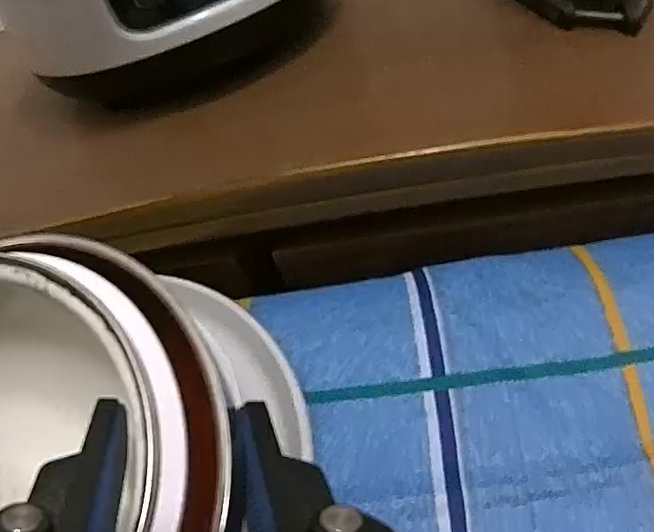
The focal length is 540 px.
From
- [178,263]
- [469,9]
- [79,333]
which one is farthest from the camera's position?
[469,9]

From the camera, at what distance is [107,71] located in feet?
0.806

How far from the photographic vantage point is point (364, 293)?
0.231m

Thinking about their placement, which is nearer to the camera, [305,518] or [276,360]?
[305,518]

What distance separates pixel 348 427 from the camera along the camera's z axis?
7.56 inches

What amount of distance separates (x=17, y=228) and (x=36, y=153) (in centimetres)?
7.0

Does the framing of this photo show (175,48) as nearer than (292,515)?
No

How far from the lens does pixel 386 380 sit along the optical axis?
0.202 metres

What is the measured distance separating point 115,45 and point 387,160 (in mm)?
141

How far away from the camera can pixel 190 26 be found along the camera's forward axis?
235 millimetres

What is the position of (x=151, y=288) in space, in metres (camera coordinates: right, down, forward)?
(-0.038, 0.005, 0.113)

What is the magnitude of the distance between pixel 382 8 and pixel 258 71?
0.095 m

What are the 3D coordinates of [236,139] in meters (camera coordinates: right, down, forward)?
(-0.040, -0.058, 0.243)

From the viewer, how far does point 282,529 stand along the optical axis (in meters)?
0.077

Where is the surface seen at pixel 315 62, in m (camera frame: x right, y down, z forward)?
(-0.002, -0.109, 0.277)

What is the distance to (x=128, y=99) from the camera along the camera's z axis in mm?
295

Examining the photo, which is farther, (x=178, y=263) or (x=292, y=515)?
(x=178, y=263)

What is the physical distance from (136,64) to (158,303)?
0.181 metres

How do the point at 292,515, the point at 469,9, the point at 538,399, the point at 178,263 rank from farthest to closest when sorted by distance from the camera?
the point at 469,9, the point at 178,263, the point at 538,399, the point at 292,515

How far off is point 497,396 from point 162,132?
0.200m

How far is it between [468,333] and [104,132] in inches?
8.46

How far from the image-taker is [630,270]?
0.212 meters

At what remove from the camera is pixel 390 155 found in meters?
0.217
